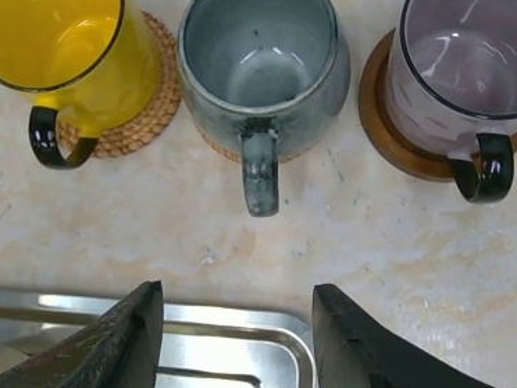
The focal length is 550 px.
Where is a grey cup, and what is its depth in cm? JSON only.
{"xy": [261, 46], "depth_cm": 34.5}
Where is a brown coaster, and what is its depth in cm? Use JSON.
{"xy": [423, 164], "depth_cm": 33.3}
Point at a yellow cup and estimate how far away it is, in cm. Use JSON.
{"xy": [59, 29], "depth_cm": 35.3}
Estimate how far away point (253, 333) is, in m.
0.338
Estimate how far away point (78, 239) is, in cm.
36.0
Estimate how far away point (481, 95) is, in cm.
33.2
